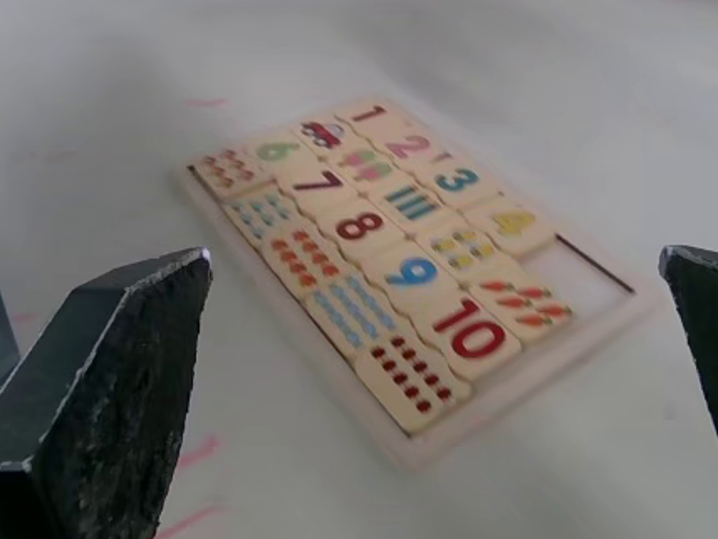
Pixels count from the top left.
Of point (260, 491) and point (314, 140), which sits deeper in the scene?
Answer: point (314, 140)
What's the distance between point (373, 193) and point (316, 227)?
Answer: roughly 1.3 inches
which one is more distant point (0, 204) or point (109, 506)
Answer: point (0, 204)
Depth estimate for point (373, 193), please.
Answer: roughly 12.0 inches
